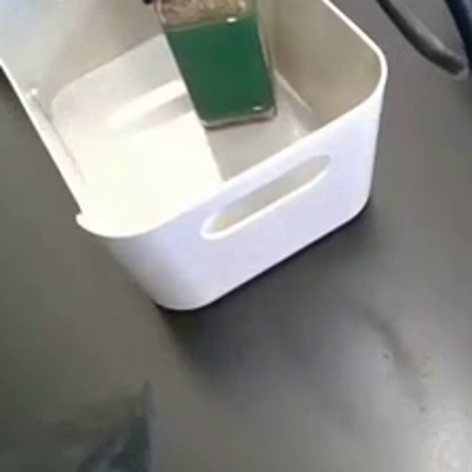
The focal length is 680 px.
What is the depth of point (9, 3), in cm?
35.2
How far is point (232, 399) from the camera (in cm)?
30.3
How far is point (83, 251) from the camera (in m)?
0.354
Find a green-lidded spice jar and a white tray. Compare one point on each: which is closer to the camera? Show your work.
Green-lidded spice jar: pixel (209, 28), depth ≈ 31.2 cm
White tray: pixel (237, 228), depth ≈ 28.2 cm
Comparison: 28.2 < 31.2
Closer to the camera: white tray
